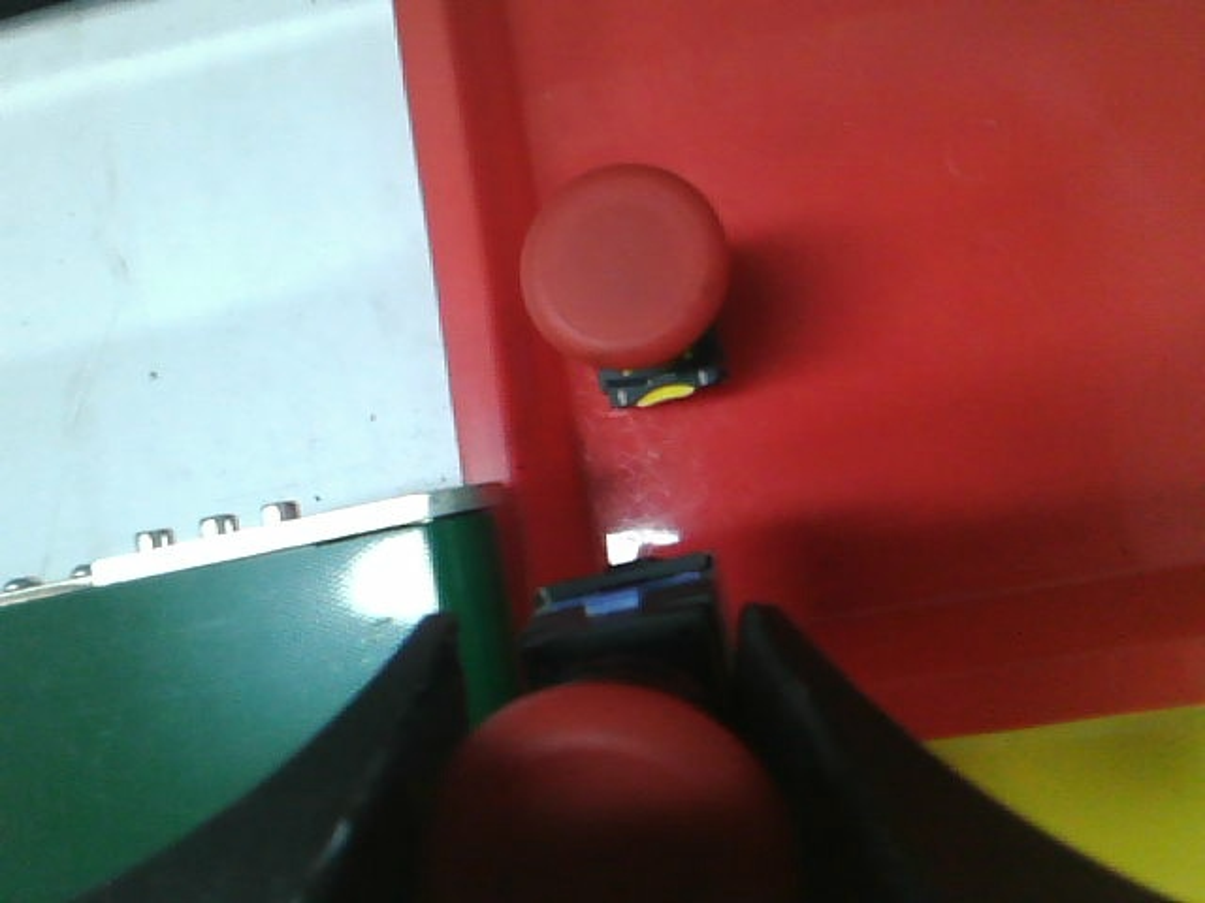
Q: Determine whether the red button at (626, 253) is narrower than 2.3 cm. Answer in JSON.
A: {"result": false}
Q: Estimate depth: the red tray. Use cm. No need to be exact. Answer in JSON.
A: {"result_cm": 23}
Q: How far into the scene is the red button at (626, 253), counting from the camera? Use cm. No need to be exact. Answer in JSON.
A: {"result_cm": 17}
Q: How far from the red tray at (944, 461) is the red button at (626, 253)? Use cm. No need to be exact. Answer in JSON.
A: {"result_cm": 11}
